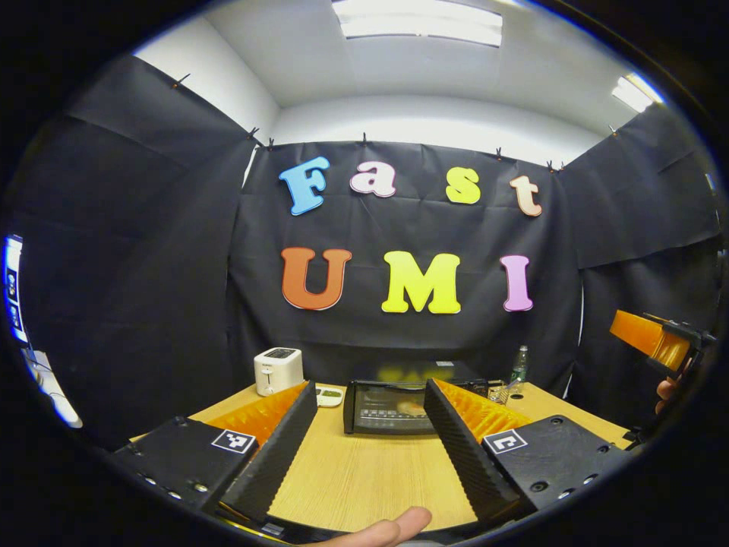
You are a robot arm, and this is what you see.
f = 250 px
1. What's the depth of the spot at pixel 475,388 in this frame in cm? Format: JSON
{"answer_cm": 41.7}
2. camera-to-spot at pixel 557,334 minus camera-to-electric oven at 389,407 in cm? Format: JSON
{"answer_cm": 34.8}
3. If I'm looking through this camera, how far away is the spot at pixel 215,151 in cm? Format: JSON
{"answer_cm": 77.8}
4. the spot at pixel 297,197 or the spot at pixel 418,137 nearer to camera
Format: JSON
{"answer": "spot at pixel 297,197"}
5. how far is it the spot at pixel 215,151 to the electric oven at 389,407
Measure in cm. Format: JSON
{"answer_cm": 121.7}
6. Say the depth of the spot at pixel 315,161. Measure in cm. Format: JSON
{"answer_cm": 105.6}
